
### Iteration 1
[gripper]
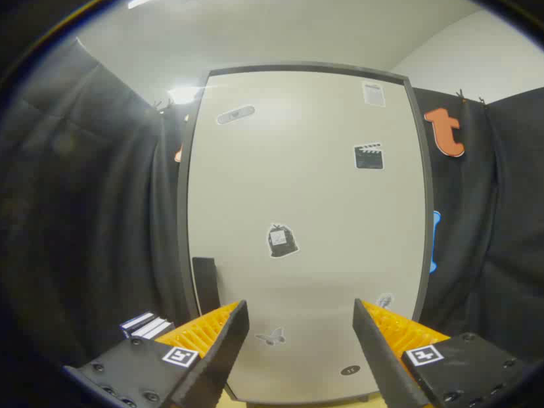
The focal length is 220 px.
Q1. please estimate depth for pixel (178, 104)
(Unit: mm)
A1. 1033

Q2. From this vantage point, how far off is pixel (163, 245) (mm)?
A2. 892

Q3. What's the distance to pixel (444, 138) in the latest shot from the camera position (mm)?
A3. 549


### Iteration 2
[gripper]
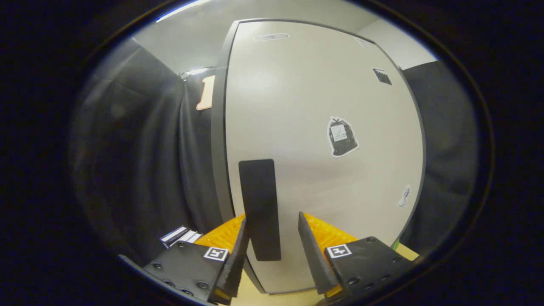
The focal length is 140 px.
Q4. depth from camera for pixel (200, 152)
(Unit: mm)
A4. 738

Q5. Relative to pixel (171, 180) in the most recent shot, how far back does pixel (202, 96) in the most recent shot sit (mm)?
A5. 123

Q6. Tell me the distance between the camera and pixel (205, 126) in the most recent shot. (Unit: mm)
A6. 754


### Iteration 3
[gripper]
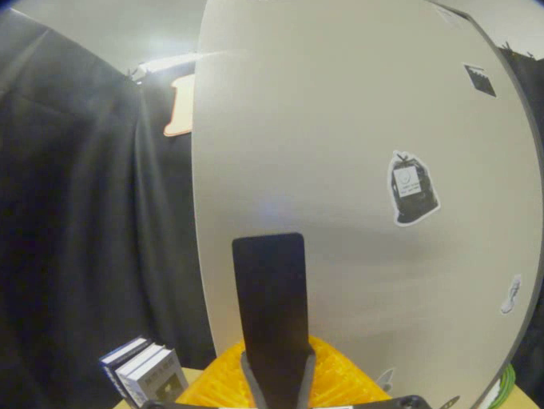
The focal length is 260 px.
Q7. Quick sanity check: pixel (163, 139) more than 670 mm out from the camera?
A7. yes


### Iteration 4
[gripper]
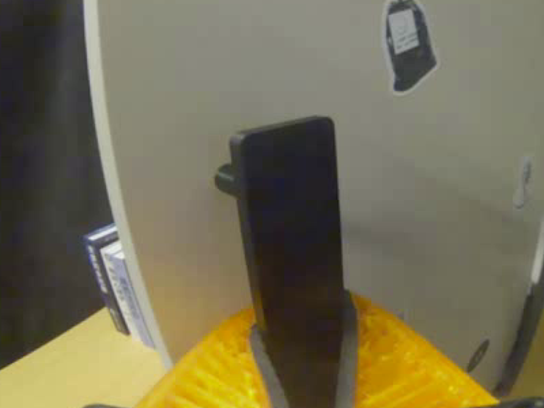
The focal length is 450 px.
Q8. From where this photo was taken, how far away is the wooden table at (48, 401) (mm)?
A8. 639

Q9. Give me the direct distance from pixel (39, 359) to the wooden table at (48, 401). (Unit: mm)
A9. 143

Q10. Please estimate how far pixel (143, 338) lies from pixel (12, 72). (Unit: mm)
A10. 672

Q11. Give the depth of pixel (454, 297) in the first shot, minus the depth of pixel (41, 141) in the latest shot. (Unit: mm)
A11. -350

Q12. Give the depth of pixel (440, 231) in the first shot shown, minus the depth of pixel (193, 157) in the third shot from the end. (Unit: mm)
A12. -144

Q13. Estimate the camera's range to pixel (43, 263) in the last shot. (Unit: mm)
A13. 928

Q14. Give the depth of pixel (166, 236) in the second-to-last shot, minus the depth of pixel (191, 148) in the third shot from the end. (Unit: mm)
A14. 123

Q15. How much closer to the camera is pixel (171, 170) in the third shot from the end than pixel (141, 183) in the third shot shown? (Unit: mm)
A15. 222

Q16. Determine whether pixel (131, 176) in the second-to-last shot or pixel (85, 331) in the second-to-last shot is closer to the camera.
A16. pixel (85, 331) in the second-to-last shot

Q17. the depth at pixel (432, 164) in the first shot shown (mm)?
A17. 590

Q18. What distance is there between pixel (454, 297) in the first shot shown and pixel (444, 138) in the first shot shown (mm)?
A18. 717

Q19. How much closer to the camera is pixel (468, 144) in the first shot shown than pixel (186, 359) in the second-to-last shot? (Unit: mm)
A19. 268

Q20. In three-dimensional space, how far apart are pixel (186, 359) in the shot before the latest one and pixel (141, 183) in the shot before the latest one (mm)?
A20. 758

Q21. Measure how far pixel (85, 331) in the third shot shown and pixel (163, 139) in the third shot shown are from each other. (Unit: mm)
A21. 800

